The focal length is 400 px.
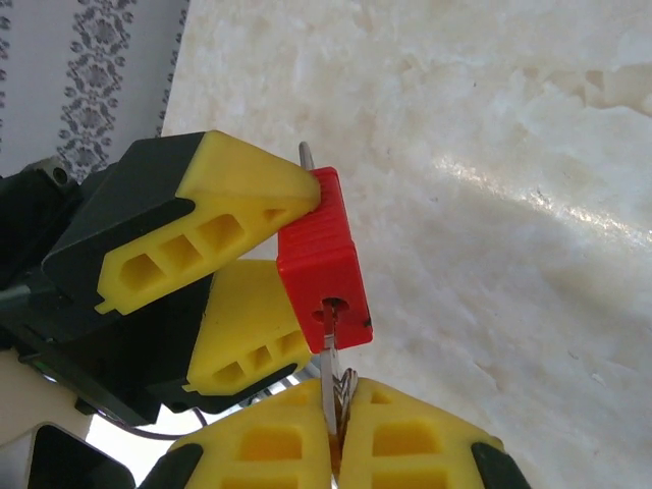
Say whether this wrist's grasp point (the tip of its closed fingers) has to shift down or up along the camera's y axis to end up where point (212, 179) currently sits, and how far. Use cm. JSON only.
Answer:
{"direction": "up", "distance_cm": 5.3}

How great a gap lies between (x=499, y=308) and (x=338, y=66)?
24.7 centimetres

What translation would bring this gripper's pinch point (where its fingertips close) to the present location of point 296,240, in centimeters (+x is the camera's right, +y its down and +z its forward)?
(-0.8, -3.7, 1.3)

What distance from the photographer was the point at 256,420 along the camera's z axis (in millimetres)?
71

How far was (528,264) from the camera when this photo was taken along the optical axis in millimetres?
259

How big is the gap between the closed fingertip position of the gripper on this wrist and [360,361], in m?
0.265

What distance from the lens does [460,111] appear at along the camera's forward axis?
286mm

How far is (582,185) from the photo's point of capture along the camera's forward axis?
238 millimetres

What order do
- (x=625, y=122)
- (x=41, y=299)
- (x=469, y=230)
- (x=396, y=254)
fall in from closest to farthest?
(x=41, y=299)
(x=625, y=122)
(x=469, y=230)
(x=396, y=254)

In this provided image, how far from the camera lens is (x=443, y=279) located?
0.297 metres

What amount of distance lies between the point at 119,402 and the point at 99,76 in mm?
579

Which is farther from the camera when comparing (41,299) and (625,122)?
(625,122)

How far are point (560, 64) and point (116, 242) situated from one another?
0.269 meters

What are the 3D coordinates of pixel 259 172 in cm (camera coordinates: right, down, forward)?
(-1.9, -2.1, 11.2)

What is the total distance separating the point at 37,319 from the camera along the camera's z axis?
0.104m

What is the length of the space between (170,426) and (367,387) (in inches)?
22.66

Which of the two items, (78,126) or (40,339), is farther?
(78,126)

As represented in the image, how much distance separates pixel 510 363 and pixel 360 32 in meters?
0.290

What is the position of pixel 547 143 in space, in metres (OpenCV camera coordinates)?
(0.139, -0.066, 0.250)

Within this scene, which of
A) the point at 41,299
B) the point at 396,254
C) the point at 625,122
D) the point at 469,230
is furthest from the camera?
the point at 396,254

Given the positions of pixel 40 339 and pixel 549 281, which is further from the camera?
pixel 549 281

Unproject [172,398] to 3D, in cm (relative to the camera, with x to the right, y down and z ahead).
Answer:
(-5.5, 5.3, 14.2)

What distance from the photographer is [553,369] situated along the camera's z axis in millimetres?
249

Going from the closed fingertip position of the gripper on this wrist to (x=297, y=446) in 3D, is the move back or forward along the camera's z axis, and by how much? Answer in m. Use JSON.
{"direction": "back", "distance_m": 0.024}

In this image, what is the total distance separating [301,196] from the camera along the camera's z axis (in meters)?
0.111

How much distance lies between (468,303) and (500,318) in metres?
0.024

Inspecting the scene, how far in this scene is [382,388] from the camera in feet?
0.275
